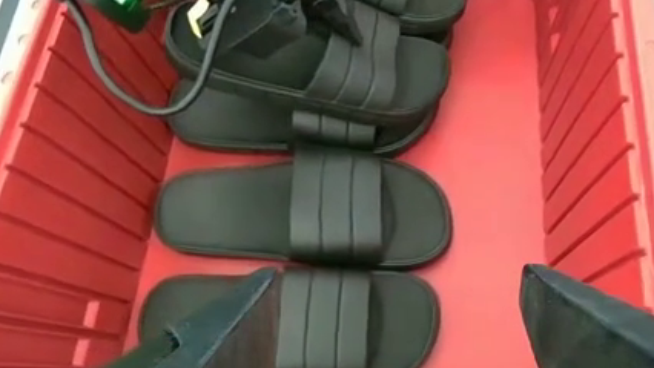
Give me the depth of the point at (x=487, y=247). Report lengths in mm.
448 mm
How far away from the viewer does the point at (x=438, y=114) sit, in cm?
50.7 cm
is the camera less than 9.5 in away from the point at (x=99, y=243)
No
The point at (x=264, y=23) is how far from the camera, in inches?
12.8 in
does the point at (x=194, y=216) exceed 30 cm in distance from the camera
Yes
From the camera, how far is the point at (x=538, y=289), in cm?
9.5 cm
